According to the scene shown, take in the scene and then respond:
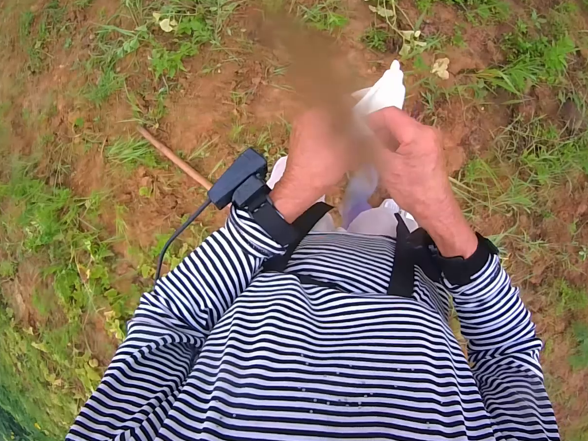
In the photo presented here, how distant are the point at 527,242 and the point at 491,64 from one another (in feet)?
2.428

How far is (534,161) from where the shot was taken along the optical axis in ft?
2.811

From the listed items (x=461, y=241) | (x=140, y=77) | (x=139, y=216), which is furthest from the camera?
(x=139, y=216)

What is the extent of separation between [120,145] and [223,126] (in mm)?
527

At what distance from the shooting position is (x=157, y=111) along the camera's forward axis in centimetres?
115.1

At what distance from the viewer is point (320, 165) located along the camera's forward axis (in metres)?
0.288

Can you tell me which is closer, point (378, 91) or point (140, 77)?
point (378, 91)

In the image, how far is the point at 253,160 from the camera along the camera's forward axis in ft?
1.000

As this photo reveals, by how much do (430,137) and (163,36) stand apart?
1.228 metres

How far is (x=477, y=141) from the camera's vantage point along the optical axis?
39.64 inches

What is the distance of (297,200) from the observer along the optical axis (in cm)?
29.8

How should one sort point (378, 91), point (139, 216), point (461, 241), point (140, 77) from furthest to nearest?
point (139, 216)
point (140, 77)
point (378, 91)
point (461, 241)

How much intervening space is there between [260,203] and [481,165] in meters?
0.950

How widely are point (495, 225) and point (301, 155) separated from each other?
3.486ft

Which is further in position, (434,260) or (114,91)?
(114,91)

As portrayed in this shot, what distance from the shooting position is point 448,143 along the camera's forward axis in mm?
1027

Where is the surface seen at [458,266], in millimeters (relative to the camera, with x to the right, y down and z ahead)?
(165, 47, 270)

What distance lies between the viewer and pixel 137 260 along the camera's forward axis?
4.661 feet

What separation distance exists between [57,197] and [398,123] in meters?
1.807

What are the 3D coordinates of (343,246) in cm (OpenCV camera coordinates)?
(6.2, 3.4, 37.8)

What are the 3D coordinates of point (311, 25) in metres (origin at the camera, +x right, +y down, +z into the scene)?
(0.059, -0.696, 0.919)

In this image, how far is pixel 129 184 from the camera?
1.282 m

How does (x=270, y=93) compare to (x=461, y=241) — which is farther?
(x=270, y=93)
